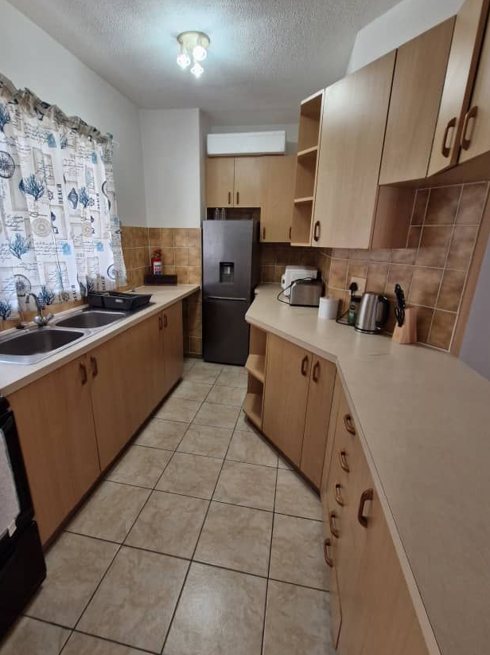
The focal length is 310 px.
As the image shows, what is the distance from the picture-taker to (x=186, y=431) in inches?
86.9

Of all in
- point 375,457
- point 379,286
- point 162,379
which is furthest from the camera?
point 162,379

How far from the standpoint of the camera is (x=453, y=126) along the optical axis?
102cm

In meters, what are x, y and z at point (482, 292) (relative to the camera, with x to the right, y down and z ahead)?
(0.97, -0.14, 1.33)

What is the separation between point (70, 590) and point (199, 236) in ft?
9.24

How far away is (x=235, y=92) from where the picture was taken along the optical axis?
2.63 m

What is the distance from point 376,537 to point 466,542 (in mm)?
199

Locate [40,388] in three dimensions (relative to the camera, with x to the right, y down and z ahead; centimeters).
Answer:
(-84, 25, 119)

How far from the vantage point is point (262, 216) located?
10.6 feet

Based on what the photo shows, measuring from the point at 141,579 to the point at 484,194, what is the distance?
2133 millimetres

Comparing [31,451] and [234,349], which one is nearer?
[31,451]

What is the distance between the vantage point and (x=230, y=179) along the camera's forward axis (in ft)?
10.5

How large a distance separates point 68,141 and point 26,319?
3.83ft

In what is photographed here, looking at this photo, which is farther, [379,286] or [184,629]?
[379,286]

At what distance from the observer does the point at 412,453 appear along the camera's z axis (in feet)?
2.62

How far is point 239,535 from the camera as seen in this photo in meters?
1.46

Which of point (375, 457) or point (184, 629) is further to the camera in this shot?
point (184, 629)

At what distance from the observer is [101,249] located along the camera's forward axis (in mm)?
2301

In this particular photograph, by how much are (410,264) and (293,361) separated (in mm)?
780

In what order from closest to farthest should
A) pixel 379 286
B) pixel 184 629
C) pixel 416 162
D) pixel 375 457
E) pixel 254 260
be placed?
1. pixel 375 457
2. pixel 184 629
3. pixel 416 162
4. pixel 379 286
5. pixel 254 260

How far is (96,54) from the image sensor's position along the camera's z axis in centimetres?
201

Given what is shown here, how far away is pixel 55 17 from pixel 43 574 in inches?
108

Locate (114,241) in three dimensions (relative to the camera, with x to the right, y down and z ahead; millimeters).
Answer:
(-1049, -687, 2393)
